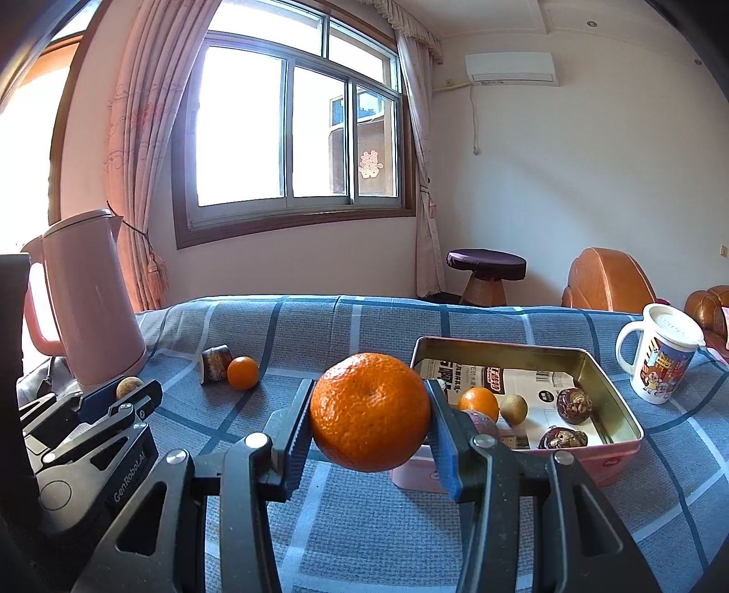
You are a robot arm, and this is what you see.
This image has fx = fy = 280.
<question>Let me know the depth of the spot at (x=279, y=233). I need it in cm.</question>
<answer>128.4 cm</answer>
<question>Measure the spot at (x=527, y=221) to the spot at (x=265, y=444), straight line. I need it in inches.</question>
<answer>97.7 in</answer>
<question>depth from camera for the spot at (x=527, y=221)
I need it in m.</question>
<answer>1.972 m</answer>
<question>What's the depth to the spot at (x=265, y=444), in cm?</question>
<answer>7.1 cm</answer>
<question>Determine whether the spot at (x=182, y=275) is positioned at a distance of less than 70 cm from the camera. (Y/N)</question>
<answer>N</answer>
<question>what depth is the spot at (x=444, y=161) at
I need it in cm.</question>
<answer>219.4 cm</answer>
